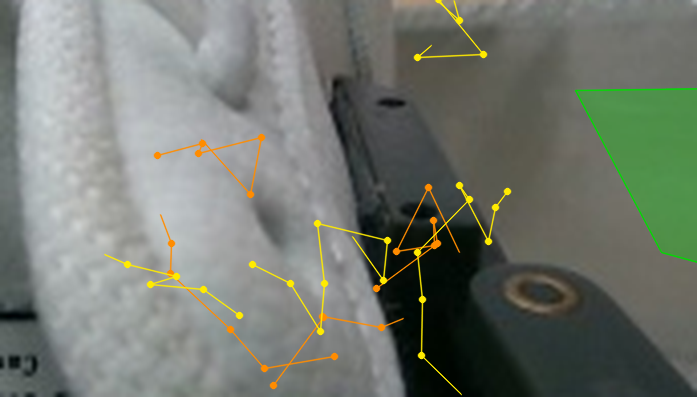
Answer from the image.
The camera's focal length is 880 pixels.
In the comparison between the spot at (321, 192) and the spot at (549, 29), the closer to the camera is the spot at (321, 192).
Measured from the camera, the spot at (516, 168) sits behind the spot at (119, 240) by three hundred seventy-four millimetres.
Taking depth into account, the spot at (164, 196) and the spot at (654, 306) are three hundred eight millimetres apart.
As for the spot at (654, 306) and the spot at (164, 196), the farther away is the spot at (654, 306).
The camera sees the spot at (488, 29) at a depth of five hundred forty-one millimetres.
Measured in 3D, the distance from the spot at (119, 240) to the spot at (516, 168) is three hundred eighty-six millimetres.
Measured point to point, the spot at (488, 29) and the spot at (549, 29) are forty-two millimetres apart.
